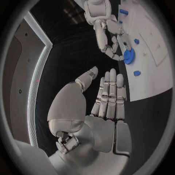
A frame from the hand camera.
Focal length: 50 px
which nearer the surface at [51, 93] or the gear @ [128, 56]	The gear @ [128, 56]
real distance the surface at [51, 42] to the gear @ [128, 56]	2.095 m
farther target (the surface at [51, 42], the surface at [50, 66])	The surface at [51, 42]
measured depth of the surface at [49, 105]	0.731 m
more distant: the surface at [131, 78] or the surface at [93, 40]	The surface at [93, 40]
